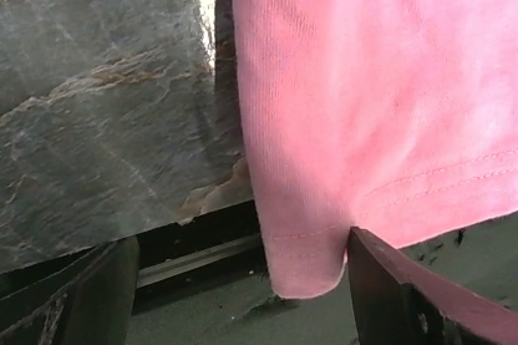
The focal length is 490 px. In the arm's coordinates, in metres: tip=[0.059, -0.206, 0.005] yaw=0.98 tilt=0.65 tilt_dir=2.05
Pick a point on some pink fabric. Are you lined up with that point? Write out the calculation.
Pink fabric: pixel (431, 29)
Spot straight below the gripper: (240, 244)
Gap right in the picture ~ 0.053 m
Gap up in the picture ~ 0.063 m
Picture right, in the arm's axes = (cos(yaw), sin(yaw)) = (cos(0.98), sin(0.98)) = (0.557, 0.830)
Picture up, in the arm's axes = (-sin(yaw), cos(yaw)) = (-0.830, 0.557)
Move = gap right * picture right + gap up * picture up = 0.053 * (0.557, 0.830) + 0.063 * (-0.830, 0.557) = (-0.023, 0.079) m
Goal = tip + move = (0.059, -0.206) + (-0.023, 0.079) = (0.036, -0.127) m
Length of the move = sqrt((-0.023)**2 + 0.079**2) = 0.082 m
Lined up (within 0.02 m)? 0.082 >= 0.02, so no
